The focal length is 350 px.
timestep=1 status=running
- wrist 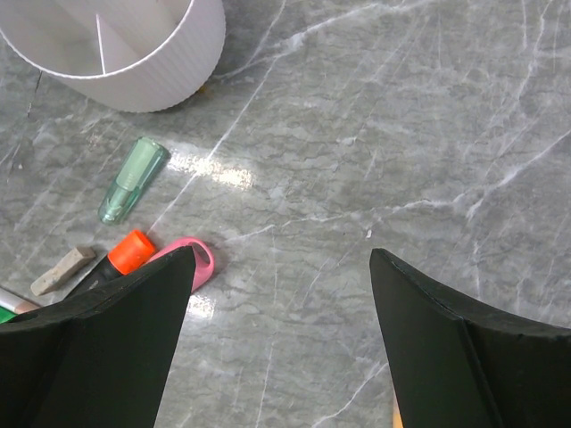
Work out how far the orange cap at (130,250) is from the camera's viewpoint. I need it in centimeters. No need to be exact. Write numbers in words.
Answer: thirty centimetres
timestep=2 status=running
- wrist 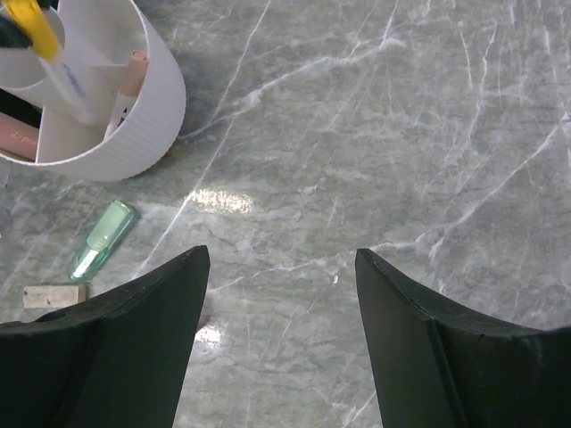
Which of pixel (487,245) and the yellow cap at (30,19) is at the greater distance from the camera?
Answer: pixel (487,245)
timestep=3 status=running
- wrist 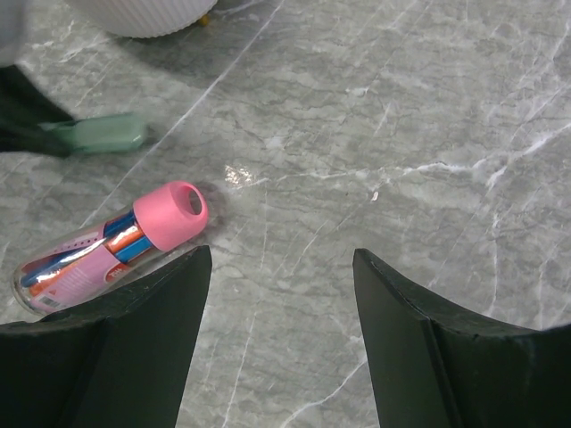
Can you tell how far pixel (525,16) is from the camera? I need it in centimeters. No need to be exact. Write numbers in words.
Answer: twenty-seven centimetres
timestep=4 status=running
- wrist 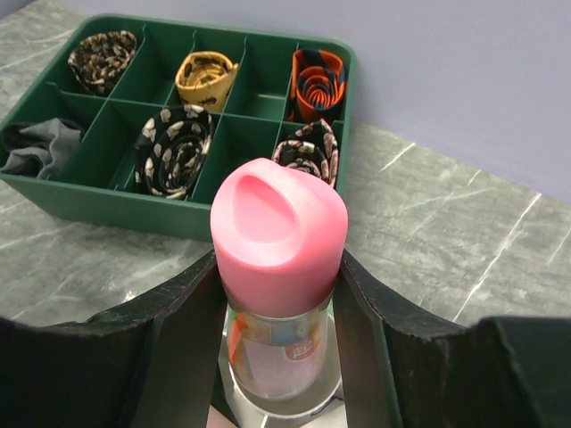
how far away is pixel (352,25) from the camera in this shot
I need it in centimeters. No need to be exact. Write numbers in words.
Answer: thirty-six centimetres
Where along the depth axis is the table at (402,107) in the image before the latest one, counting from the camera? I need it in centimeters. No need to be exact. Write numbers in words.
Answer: twenty-seven centimetres
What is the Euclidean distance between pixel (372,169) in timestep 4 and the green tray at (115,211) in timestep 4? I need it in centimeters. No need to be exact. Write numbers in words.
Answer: twenty-seven centimetres
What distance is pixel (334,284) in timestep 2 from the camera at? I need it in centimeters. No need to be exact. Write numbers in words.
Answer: thirty-one centimetres
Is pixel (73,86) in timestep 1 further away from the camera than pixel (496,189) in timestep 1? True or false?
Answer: false
